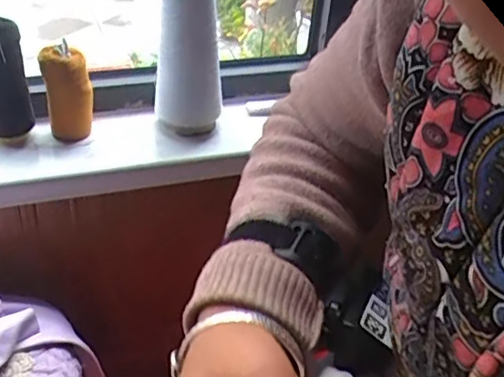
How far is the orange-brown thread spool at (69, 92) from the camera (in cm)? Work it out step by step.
Opposite edges: (59, 44), (78, 141)
Real size ≈ 12.7 cm
Size in pixels = √((78 − 59)² + (141 − 44)²) = 99 px
Focal length ≈ 590 px
Distance from the camera = focal length × real size ÷ size in pixels = 590 × 12.7 ÷ 99 = 75.7 cm
